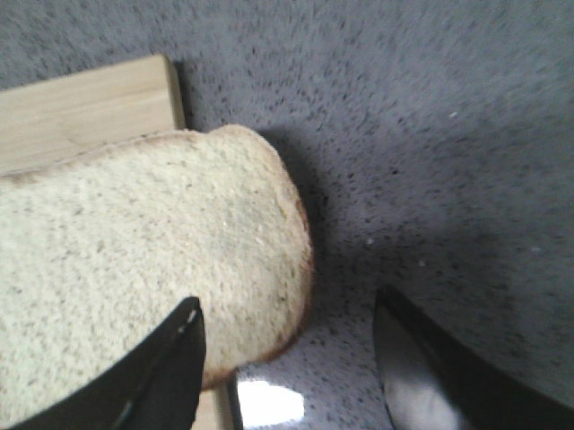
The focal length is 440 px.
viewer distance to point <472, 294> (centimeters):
20.1
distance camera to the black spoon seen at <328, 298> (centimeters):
can't see any black spoon
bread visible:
YES
